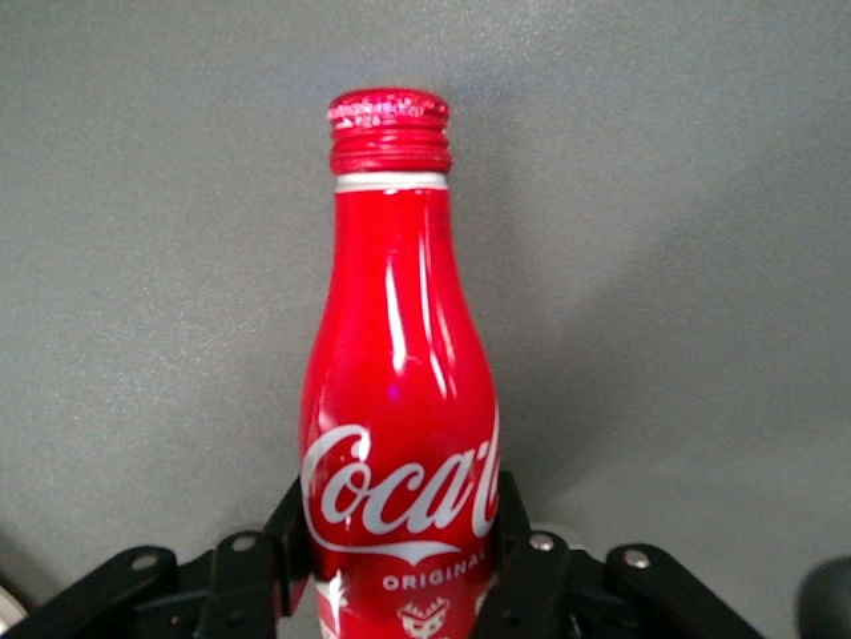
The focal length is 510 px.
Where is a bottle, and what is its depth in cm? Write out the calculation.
Position in the image: (400, 418)
Opposite edges: (309, 363), (486, 363)
Size in pixels = 486 - 309 = 177 px
Actual size ≈ 4.1 cm
Distance = focal length × actual size / size in pixels = 510 × 4.1 / 177 = 11.8 cm
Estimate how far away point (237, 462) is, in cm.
16.5
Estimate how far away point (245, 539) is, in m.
0.108
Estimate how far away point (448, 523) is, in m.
0.113
